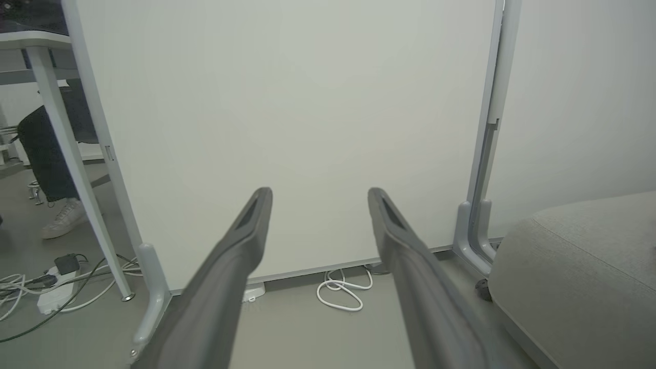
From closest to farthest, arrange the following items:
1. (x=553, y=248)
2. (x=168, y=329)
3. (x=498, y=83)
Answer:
(x=168, y=329) → (x=553, y=248) → (x=498, y=83)

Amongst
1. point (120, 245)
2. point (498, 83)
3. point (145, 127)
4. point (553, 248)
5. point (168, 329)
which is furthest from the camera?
point (120, 245)

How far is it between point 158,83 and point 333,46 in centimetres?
39.9

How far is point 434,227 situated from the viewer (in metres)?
0.82

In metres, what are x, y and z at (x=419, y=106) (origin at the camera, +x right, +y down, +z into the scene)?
(0.244, -0.187, 0.666)

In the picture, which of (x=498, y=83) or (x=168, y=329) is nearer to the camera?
(x=168, y=329)

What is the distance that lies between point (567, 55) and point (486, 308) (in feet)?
2.51

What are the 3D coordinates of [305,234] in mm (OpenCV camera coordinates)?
(-66, 170, 733)

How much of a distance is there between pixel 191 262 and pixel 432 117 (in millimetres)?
783

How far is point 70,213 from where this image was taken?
4.257ft

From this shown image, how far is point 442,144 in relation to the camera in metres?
0.72

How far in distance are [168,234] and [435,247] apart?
2.682 feet

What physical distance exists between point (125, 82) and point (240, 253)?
2.136 ft

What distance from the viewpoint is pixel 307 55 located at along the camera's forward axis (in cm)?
57.4

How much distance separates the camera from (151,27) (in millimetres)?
501

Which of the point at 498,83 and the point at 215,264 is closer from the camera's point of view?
the point at 215,264

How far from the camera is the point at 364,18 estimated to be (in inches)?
22.42

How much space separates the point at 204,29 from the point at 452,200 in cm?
81.1

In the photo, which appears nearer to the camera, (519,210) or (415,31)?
(415,31)

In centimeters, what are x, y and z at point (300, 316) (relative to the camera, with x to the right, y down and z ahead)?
(-7.8, 39.8, 70.4)

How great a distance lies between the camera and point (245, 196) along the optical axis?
65.8 cm

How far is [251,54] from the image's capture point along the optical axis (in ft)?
1.81

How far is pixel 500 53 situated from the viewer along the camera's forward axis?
0.66 metres
